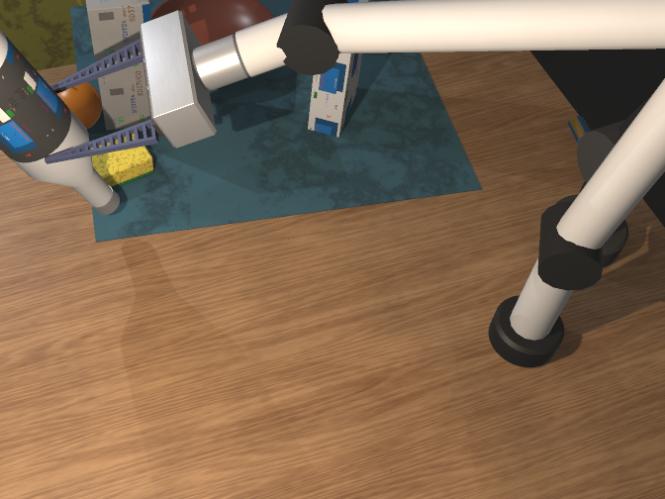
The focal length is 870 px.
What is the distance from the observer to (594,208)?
0.765 metres

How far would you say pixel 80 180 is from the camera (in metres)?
0.892

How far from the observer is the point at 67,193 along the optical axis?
1.033 metres

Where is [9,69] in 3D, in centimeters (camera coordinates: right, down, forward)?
(-28.0, -15.6, 74.2)

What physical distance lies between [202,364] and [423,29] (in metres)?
0.415

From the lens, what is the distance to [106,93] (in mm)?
1049

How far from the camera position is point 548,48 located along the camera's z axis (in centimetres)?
68.6

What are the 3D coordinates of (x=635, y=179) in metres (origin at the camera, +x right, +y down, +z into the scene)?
(0.247, -0.057, 0.724)

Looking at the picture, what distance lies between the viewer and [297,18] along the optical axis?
77.8 centimetres

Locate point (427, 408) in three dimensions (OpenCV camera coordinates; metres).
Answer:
(0.099, 0.165, 0.909)

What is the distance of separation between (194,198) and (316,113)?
0.634 ft

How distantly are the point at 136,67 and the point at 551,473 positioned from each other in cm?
64.9

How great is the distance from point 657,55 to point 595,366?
162.4 cm

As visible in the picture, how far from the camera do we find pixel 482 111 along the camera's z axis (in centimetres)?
118.4

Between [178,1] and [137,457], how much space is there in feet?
2.169

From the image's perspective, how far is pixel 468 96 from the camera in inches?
47.23

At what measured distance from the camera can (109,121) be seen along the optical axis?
3.564 feet
